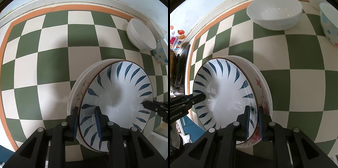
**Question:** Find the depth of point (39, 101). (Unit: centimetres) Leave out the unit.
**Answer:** 15.5

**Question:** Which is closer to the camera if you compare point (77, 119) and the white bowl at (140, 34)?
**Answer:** point (77, 119)

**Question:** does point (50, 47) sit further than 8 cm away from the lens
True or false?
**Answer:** True

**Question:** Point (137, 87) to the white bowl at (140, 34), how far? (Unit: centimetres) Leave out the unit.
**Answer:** 15.0

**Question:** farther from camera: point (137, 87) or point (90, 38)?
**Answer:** point (90, 38)

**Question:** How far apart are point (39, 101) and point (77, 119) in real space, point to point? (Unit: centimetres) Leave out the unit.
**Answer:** 11.1

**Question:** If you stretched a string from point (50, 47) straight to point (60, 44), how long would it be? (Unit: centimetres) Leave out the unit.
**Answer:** 2.5

